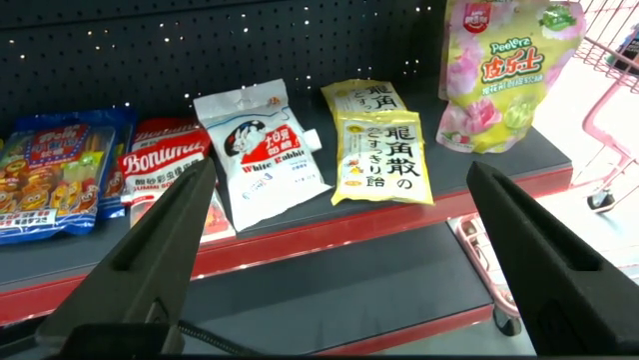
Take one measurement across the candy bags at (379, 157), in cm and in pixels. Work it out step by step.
Real size ≈ 12.3 cm
Edges: (337, 158), (424, 157)
Size in the image = √((424 - 337)² + (158 - 157)²) = 87 px
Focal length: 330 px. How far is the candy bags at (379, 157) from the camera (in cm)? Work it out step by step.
Distance = focal length · real size / size in the image = 330 · 12.3 / 87 = 46.7 cm
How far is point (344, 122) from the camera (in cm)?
52.3
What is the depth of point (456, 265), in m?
0.804
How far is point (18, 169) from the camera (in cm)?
43.5
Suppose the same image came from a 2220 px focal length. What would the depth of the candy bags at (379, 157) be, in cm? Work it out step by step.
Distance = focal length · real size / size in the image = 2220 · 12.3 / 87 = 313.9 cm
